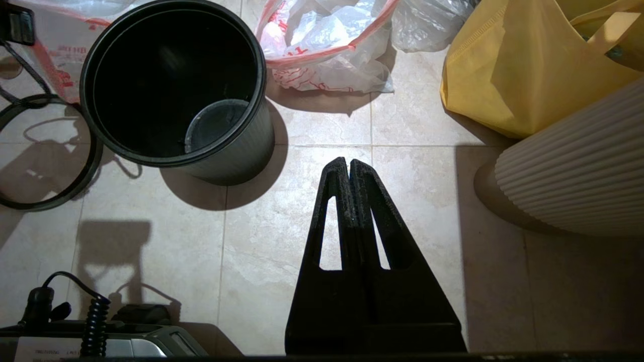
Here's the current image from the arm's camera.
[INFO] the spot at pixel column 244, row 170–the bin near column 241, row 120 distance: 0.188m
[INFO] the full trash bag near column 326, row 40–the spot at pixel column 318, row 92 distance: 0.214m
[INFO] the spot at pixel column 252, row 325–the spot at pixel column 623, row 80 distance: 0.688m
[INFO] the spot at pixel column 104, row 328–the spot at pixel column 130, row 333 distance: 0.035m
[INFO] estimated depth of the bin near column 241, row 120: 0.436m
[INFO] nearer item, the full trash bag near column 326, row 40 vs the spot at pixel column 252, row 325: The full trash bag near column 326, row 40
